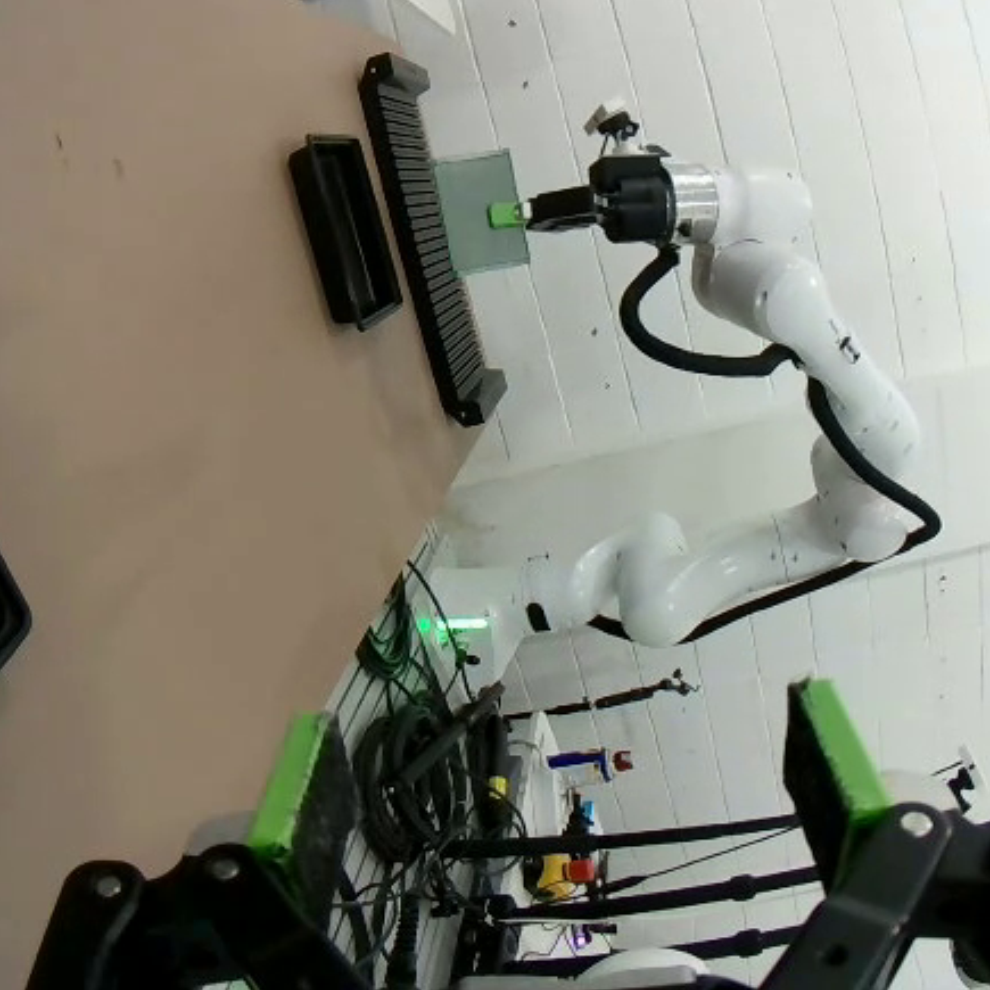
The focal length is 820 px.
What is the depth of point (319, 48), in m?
0.80
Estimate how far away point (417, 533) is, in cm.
84.5
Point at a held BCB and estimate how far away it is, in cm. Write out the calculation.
Pixel: (467, 210)
Endpoints: (471, 155), (493, 269)
Apparent size = √((493 - 471)² + (269 - 155)²) = 116 px
Physical size ≈ 11.9 cm
Depth = focal length × physical size / apparent size = 820 × 11.9 / 116 = 84.1 cm
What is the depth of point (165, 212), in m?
0.48
